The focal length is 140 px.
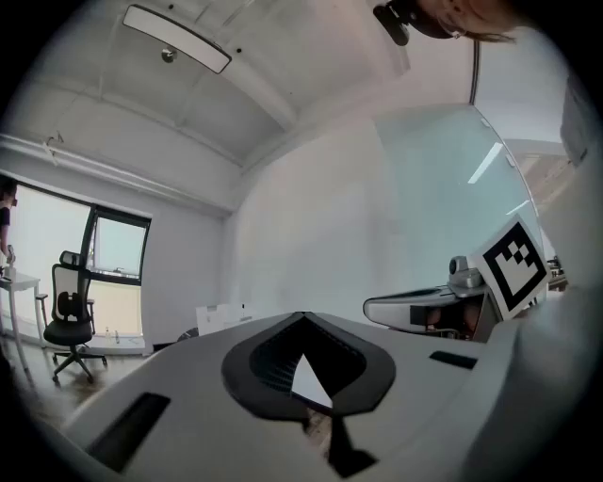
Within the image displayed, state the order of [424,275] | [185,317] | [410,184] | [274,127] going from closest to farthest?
[424,275]
[410,184]
[185,317]
[274,127]

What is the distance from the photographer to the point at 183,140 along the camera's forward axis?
1.50 metres

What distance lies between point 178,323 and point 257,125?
3.14 metres

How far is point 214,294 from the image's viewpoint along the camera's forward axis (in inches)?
75.79

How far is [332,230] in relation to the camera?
3.321ft

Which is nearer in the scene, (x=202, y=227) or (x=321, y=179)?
(x=321, y=179)

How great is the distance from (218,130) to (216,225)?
62.19 inches

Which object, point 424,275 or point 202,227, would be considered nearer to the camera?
point 424,275

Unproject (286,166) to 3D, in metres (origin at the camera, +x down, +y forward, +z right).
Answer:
(-0.826, 1.447, -0.163)

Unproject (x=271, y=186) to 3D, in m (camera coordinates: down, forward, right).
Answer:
(-0.614, 1.521, -0.336)

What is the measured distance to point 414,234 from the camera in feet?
2.30

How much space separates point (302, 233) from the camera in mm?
1158

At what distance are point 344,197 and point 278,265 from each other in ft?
2.60

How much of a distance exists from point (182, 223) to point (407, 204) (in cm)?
248.6

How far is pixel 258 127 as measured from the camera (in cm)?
187.1

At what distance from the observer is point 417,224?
694mm

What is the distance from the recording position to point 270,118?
1742mm
